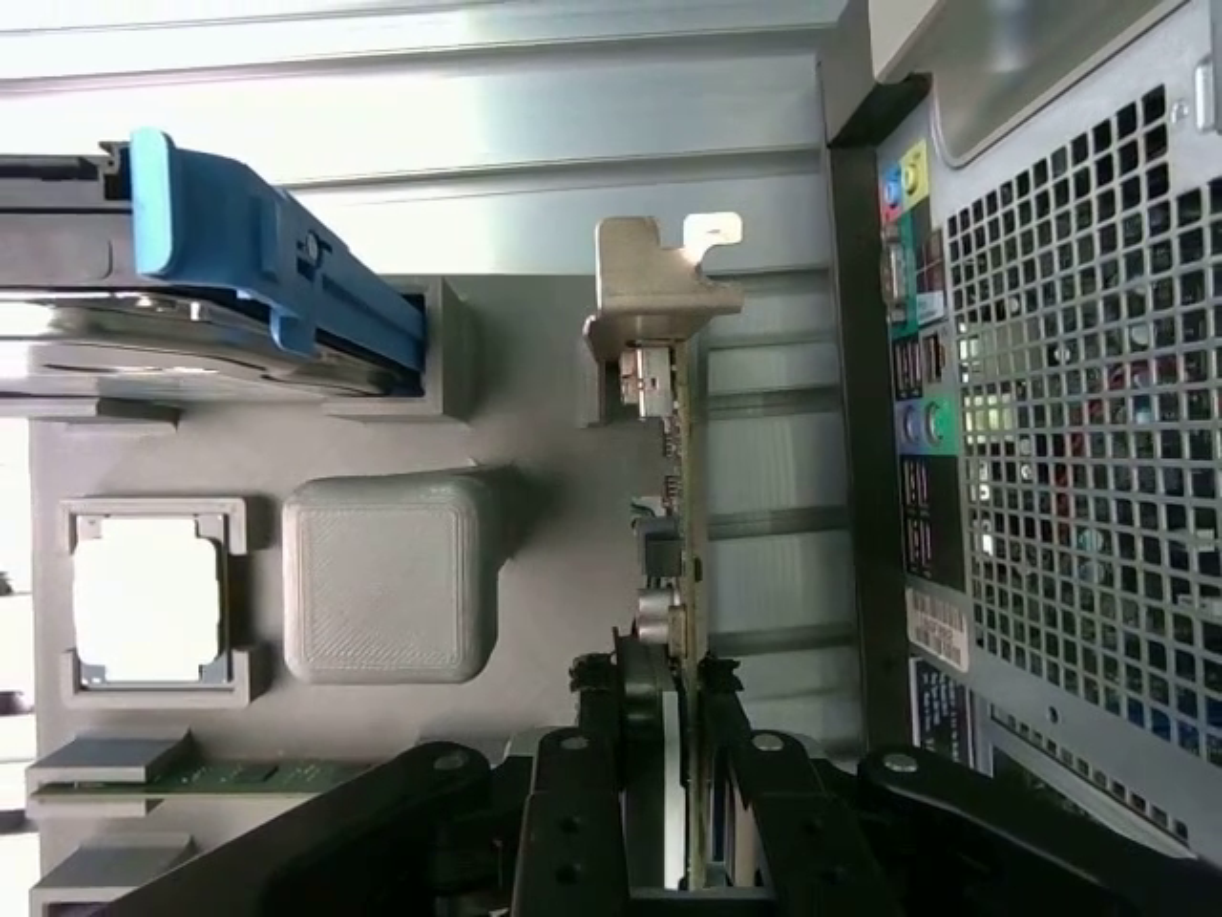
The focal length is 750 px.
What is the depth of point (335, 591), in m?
0.104
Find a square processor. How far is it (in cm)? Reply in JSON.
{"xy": [149, 597], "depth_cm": 22.6}
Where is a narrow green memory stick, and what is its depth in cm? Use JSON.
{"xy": [210, 774], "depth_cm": 22.9}
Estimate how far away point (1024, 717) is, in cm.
17.5
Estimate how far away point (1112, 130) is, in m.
0.132
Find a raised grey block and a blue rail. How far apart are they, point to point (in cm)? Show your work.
Raised grey block: pixel (394, 574), depth ≈ 10.4 cm
Blue rail: pixel (270, 251), depth ≈ 9.7 cm
Gap in the image plane ≈ 4.5 cm
Depth gap = 10.4 - 9.7 = 0.7 cm
Straight-line distance = sqrt(gap in the image plane^2 + depth gap^2) = sqrt(4.5^2 + 0.7^2) = 4.6 cm
